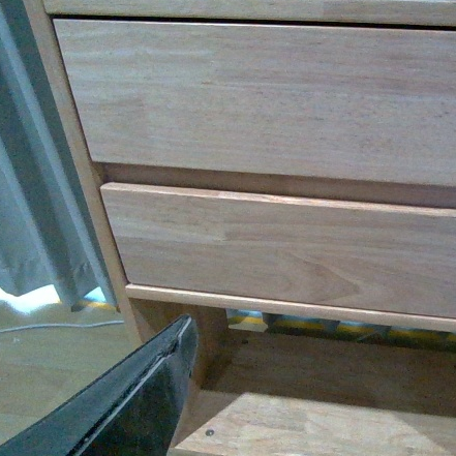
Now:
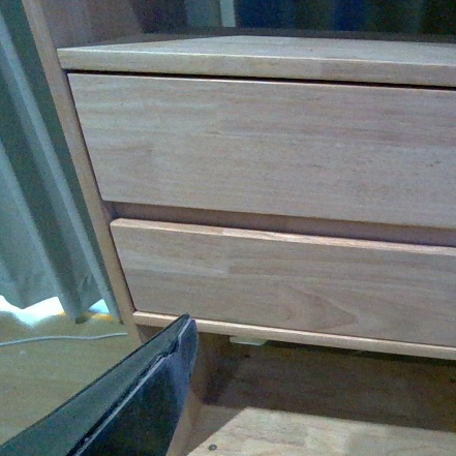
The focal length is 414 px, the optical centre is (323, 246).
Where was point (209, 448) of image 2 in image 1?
[206, 433]
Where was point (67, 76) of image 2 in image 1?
[53, 21]
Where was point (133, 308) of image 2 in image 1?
[126, 281]
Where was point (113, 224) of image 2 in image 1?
[104, 188]
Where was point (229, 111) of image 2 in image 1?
[224, 58]
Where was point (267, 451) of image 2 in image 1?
[266, 436]
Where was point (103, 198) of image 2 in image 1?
[93, 158]
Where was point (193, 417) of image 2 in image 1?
[190, 402]
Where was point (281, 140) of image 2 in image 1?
[281, 90]
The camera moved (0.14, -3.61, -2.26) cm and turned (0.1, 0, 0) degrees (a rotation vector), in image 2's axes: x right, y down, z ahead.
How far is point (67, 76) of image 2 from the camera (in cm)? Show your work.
Same point in image 1: (53, 21)
Lens distortion: small
Corrected for the turn = (53, 21) rotated by (-0.1, 0, 0) degrees = (53, 22)
Shift in y = 22 - 76 = -54 px
Pixels from centre = 22 - 246 = -224 px
Depth = (focal length × move down - pixels from centre × move ahead) / shift = (414 × (-3.61) - (-224) × (-2.26)) / (-54) = (-1494.54 - 506.24) / (-54) = -2000.78 / (-54) = 37.1 cm
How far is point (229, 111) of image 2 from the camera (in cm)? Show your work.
Same point in image 1: (224, 58)
Lens distortion: small
Corrected for the turn = (224, 58) rotated by (-0.1, 0, 0) degrees = (224, 59)
Shift in y = 59 - 111 = -52 px
Pixels from centre = 59 - 246 = -187 px
Depth = (focal length × move down - pixels from centre × move ahead) / shift = (414 × (-3.61) - (-187) × (-2.26)) / (-52) = (-1494.54 - 422.62) / (-52) = -1917.16 / (-52) = 36.9 cm
